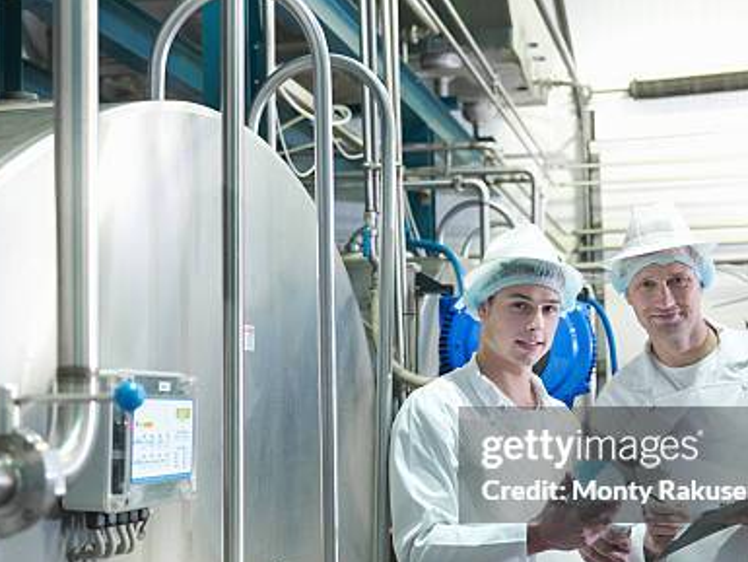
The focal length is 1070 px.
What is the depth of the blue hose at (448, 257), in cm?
289.3
